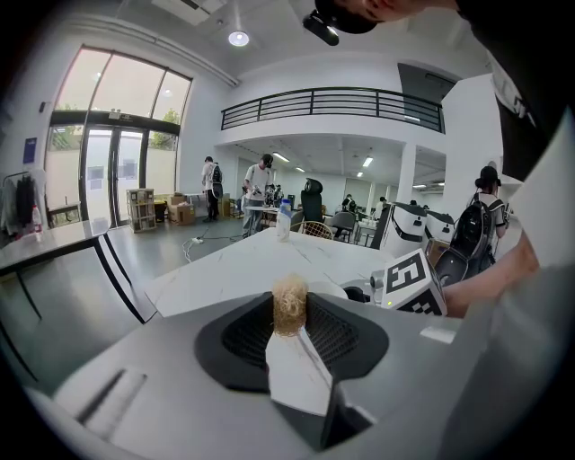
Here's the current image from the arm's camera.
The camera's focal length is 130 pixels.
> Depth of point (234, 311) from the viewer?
about 7.1 centimeters
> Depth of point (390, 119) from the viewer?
about 198.4 centimeters
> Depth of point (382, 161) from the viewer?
about 332.9 centimeters
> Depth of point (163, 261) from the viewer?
about 141.6 centimeters
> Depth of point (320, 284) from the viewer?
about 22.5 centimeters
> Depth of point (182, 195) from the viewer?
about 304.8 centimeters
